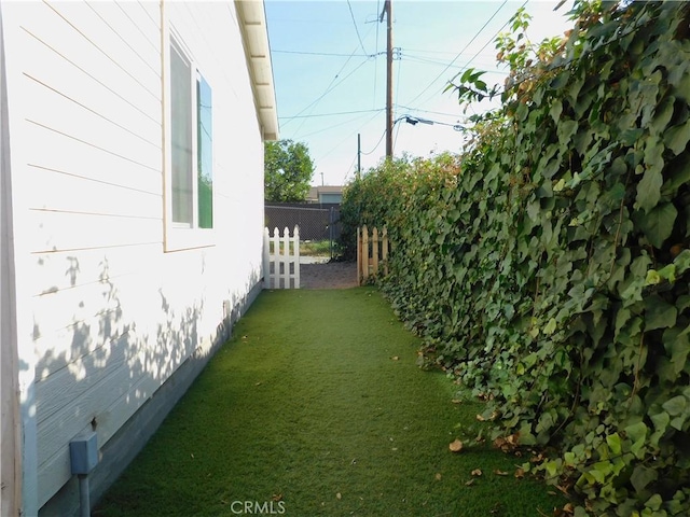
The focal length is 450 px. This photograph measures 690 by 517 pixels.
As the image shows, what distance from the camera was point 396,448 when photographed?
2.81m

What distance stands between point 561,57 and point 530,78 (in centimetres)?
27

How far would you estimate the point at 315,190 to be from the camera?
2104 inches

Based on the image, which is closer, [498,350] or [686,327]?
[686,327]

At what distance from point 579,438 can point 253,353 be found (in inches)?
133

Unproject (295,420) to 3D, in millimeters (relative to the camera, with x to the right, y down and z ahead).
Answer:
(-353, 1166, 3205)

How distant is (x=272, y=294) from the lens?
8.76m

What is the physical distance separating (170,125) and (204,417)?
225cm

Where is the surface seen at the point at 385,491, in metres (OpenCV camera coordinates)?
(0.22, 1.24, 2.38)

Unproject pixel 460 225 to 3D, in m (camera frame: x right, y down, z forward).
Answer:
(1.08, -0.31, 4.16)

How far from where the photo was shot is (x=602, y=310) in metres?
1.90

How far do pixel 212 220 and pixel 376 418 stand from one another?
2.82 meters

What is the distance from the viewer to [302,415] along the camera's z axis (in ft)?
10.8

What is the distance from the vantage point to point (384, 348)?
16.3 ft

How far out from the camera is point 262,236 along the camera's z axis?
9914 mm

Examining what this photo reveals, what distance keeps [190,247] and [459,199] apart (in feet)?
7.95

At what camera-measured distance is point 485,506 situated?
88.0 inches

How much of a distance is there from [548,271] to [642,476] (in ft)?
3.51

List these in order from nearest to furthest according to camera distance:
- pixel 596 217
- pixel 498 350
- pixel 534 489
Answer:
pixel 596 217
pixel 534 489
pixel 498 350

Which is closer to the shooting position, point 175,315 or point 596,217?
point 596,217

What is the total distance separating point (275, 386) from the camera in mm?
3852

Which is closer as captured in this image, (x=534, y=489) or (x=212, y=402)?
(x=534, y=489)

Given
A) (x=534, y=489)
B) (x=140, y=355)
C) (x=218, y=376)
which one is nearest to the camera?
(x=534, y=489)
